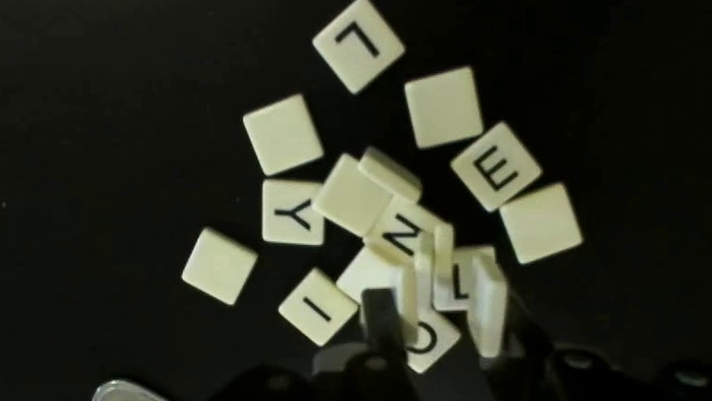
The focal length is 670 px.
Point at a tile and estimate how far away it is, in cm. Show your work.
Position in the image: (359, 45)
Edge pixels: (336, 17), (381, 73)
Apparent size = sqrt((381 - 336)**2 + (73 - 17)**2) = 72 px
Physical size ~ 1.9 cm
Distance = focal length * physical size / apparent size = 670 * 1.9 / 72 = 17.7 cm
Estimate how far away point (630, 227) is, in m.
0.191
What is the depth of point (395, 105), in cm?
18.9
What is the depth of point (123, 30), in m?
0.193
